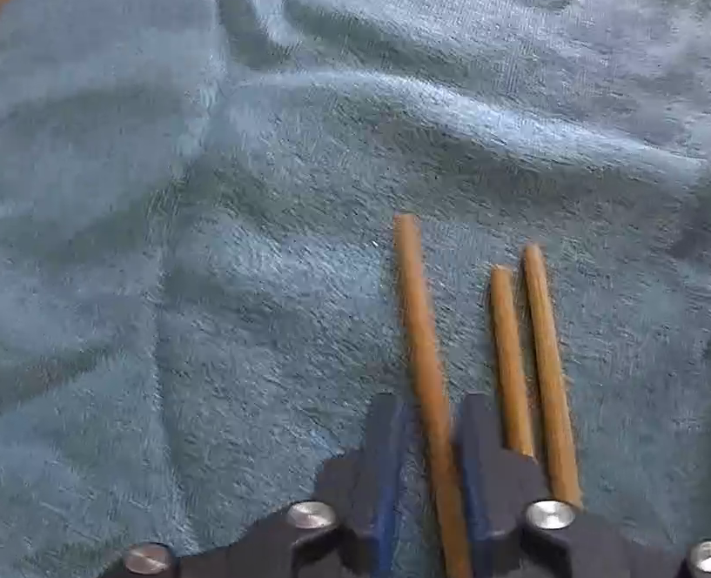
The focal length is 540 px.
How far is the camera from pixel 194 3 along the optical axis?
175mm

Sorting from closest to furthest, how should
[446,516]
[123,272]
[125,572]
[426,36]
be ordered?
[125,572]
[446,516]
[123,272]
[426,36]

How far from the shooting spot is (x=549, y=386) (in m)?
0.13

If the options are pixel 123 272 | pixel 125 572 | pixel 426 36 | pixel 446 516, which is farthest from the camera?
pixel 426 36

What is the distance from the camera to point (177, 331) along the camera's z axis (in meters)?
0.14

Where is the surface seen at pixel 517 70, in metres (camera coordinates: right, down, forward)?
(0.052, -0.073, 0.161)

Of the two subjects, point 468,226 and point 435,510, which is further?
point 468,226

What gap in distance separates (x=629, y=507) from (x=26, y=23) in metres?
0.28

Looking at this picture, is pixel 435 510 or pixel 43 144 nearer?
pixel 435 510

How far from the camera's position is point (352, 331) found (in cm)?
13.6

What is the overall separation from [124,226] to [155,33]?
0.08 m

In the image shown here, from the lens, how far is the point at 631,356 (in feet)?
0.43

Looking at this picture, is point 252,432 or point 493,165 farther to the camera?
point 493,165

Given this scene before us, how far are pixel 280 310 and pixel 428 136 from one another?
6.7 cm

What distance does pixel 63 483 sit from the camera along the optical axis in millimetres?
124

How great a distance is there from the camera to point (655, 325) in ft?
0.44

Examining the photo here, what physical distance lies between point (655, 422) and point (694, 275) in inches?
1.87

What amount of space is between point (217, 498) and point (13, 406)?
0.07 meters

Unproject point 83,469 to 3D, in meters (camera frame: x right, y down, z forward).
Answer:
(-0.075, 0.048, 0.126)

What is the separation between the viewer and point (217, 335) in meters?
0.14

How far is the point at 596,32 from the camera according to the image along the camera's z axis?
0.17 m

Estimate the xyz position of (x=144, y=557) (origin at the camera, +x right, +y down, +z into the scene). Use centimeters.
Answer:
(-3.4, 4.1, 7.1)

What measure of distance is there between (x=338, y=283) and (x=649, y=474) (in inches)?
3.90
